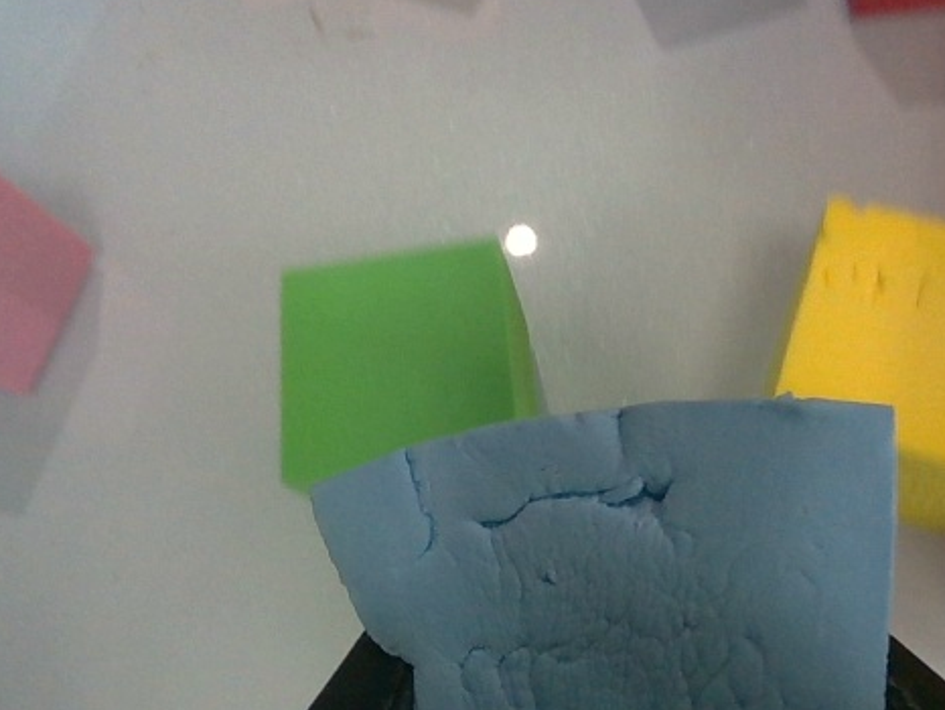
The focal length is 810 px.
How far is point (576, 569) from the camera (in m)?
0.08
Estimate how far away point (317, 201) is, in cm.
30.0
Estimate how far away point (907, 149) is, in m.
0.27
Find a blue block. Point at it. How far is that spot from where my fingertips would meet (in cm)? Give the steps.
Where the fingertips would meet: at (573, 586), depth ~ 10.0 cm
Blue block: at (633, 599), depth ~ 7.9 cm
Ahead = object depth - fingertip depth = 7.9 - 10.0 = -2.1 cm
Right of the fingertips ~ 0.4 cm
Down from the fingertips ~ -0.3 cm
Straight-line distance = sqrt(ahead**2 + right**2 + down**2) = sqrt((-2.1)**2 + 0.4**2 + (-0.3)**2) = 2.2 cm
